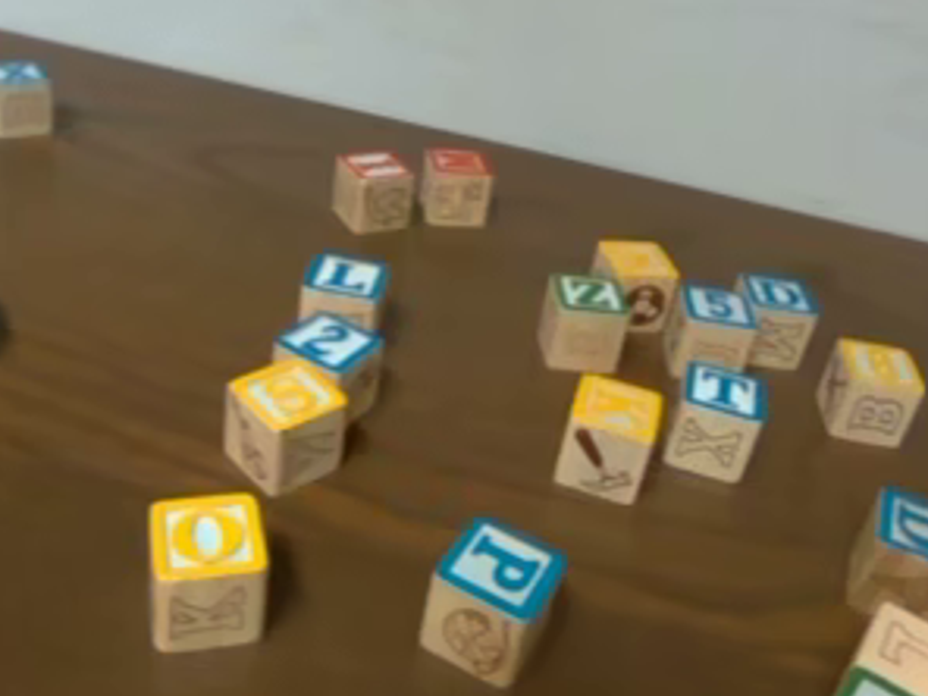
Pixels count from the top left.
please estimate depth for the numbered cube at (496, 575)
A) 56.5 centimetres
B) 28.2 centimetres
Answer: B)
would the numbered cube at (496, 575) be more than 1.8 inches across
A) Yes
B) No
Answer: B)
